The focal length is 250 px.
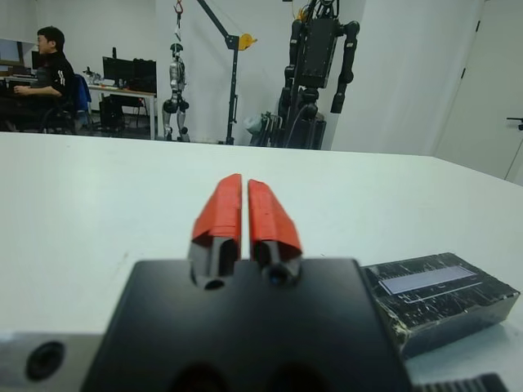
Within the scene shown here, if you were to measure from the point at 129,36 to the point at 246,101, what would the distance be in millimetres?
1998

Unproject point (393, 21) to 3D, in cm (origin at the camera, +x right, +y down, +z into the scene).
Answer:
(129.5, -162.7, 212.1)

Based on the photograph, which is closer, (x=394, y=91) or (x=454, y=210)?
(x=454, y=210)

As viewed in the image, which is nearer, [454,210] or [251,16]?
[454,210]

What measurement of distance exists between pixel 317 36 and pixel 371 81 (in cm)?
102.3

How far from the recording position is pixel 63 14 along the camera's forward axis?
3.225 m

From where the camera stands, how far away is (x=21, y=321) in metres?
0.143

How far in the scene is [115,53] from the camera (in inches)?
133.63

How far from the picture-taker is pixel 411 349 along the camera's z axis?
0.140 m

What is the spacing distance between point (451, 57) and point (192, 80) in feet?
8.433

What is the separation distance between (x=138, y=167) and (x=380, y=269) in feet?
1.430

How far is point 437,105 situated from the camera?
2408mm

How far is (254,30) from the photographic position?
263.9 cm

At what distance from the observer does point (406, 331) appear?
133 mm

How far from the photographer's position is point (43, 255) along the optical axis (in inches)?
8.04

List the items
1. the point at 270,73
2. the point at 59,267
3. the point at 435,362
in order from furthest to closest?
1. the point at 270,73
2. the point at 59,267
3. the point at 435,362

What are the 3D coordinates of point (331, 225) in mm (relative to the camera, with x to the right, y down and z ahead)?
(107, 25, 313)
